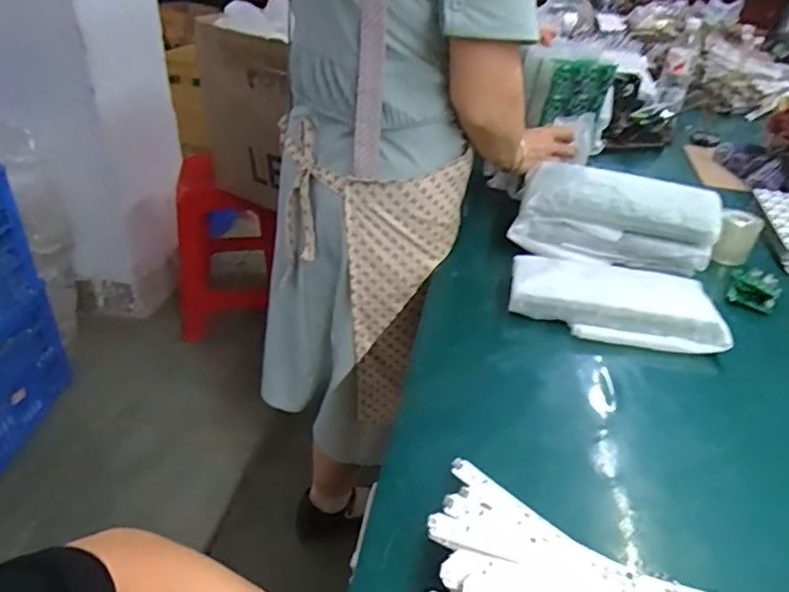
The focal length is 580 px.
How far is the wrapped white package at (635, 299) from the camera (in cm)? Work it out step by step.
Edges: (508, 300), (732, 334)
Physical span ~ 27.9 cm
Apparent span = sqrt((732 - 508)**2 + (334 - 300)**2) = 227 px
Distance = focal length * physical span / apparent span = 580 * 27.9 / 227 = 71.3 cm
